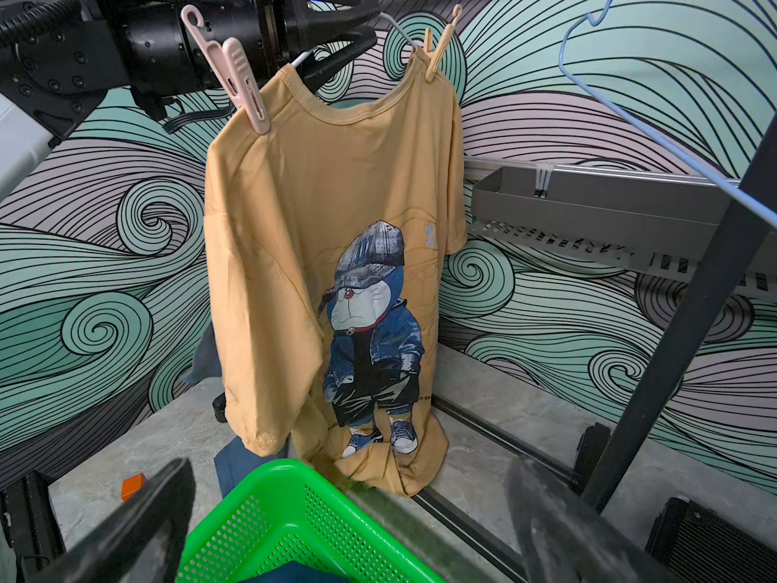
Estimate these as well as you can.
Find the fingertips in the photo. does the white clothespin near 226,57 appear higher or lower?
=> higher
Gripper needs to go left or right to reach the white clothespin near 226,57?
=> left
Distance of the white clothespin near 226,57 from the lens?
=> roughly 220 mm
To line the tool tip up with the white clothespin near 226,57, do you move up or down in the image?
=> up
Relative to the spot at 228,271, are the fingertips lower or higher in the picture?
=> lower
